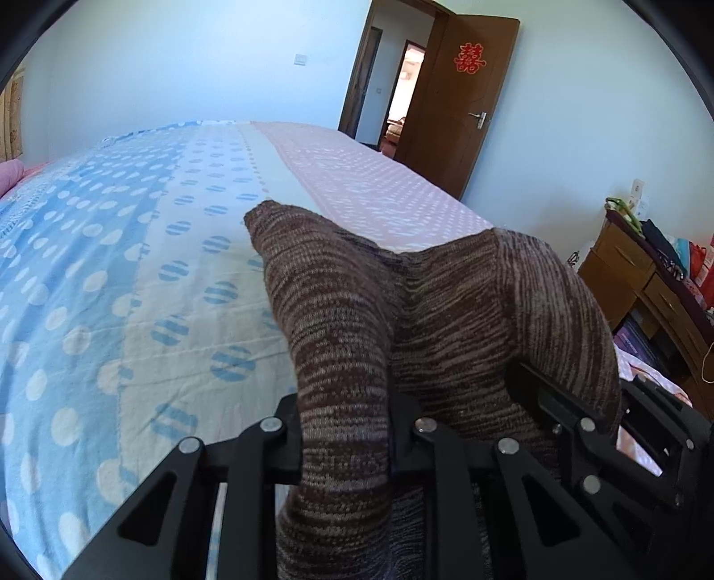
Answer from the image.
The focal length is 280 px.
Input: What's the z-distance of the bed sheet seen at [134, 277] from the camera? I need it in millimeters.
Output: 184
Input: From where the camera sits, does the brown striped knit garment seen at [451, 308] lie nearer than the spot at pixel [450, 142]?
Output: Yes
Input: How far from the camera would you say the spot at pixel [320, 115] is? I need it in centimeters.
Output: 166.9
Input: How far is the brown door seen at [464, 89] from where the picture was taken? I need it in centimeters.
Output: 150.2
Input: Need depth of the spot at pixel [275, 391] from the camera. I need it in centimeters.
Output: 15.5
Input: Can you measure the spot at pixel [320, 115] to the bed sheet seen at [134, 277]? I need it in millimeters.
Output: 2025
